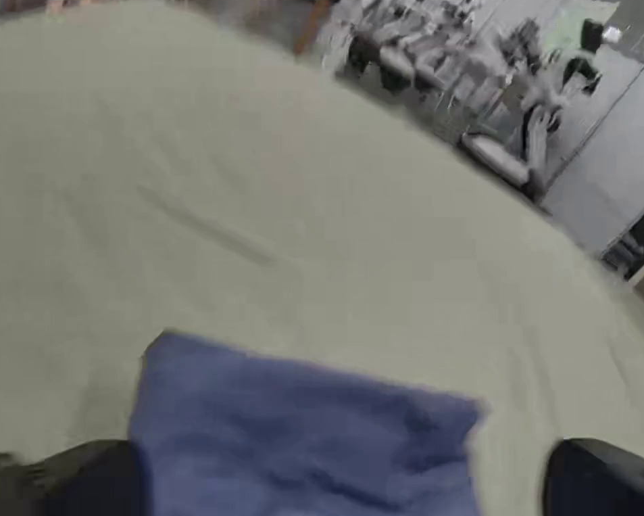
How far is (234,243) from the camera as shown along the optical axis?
1.084 ft

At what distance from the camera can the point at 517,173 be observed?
2396 mm

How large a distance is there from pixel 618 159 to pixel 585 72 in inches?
42.58

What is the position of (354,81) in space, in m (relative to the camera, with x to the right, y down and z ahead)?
(0.285, -1.649, 3.340)

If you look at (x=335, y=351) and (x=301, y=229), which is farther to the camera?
(x=301, y=229)

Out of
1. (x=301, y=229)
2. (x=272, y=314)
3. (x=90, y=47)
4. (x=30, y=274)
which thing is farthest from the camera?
(x=90, y=47)

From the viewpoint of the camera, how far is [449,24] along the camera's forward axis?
10.196 ft

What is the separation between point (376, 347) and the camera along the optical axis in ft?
1.06

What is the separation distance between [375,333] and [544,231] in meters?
0.88

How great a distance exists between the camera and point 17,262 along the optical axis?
21.0 cm

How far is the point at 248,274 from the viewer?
0.31 metres

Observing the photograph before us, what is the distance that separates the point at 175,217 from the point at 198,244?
35mm

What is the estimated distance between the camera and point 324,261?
1.228ft

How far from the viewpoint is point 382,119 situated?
35.21 inches

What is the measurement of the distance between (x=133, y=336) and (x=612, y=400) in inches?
25.91

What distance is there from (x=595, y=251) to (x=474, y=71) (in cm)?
232.6

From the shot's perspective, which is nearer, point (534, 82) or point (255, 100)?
point (255, 100)

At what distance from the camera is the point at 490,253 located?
2.009 ft

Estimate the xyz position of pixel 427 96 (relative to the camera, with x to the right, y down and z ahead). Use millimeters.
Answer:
(1303, -2043, 4441)

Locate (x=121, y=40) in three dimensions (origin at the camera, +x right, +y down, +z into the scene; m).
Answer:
(-0.348, -0.369, 0.534)

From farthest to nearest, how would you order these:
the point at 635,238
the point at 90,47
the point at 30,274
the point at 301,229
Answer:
1. the point at 635,238
2. the point at 90,47
3. the point at 301,229
4. the point at 30,274

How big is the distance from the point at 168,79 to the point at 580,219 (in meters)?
3.38

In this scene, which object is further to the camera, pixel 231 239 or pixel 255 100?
pixel 255 100
